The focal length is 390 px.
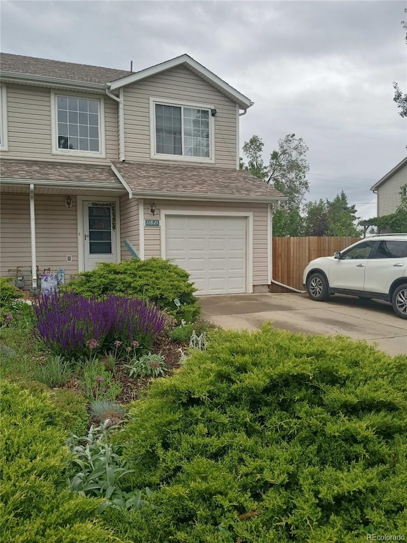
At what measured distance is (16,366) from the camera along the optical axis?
3.66 metres

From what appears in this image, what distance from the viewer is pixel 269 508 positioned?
5.31ft

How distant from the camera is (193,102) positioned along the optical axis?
39.8ft

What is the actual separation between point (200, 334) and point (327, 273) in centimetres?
545

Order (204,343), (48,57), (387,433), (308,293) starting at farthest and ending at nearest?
1. (48,57)
2. (308,293)
3. (204,343)
4. (387,433)

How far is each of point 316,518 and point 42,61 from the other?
50.3 ft

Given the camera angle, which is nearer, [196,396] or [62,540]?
[62,540]

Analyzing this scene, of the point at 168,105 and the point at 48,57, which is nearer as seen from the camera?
the point at 168,105

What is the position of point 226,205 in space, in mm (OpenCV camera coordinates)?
(658, -1875, 11156)

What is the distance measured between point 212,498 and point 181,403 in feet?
1.99

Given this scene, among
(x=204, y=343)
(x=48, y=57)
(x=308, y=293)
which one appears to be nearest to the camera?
(x=204, y=343)

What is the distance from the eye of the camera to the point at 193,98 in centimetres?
1216

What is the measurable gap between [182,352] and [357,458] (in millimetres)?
2803

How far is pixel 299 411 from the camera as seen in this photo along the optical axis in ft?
6.57

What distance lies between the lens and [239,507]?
1690mm

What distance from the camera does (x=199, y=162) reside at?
483 inches

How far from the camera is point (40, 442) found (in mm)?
1861

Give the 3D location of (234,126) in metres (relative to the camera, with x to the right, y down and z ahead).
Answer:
(1.02, -4.67, 12.73)

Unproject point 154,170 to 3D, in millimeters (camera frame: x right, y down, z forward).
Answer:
(-1406, -2884, 11227)

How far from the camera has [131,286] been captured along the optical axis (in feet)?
20.7

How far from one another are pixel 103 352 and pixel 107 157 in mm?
8424

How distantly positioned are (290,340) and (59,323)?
101 inches

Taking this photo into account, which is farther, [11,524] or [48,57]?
[48,57]
